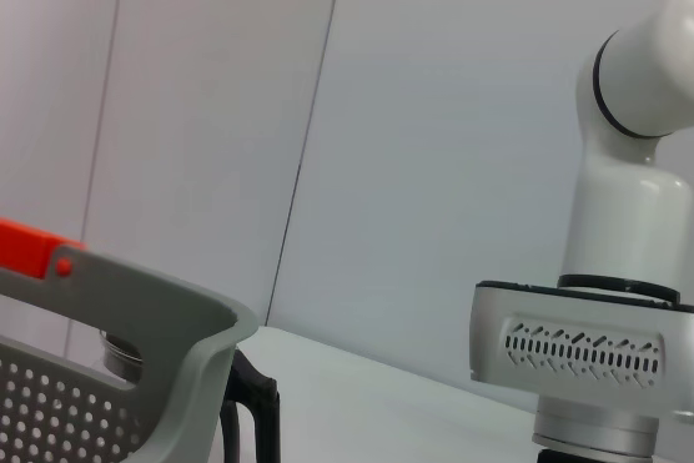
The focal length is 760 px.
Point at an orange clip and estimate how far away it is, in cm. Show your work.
Location: (38, 247)
Opposite edges: (28, 276), (42, 231)
Size in the image = sqrt((42 - 28)**2 + (276 - 231)**2) = 47 px
True size ~ 2.4 cm
Depth = focal length * true size / size in the image = 760 * 2.4 / 47 = 38.8 cm
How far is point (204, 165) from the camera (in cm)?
72.6
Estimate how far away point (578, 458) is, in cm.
37.2
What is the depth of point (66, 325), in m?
0.610
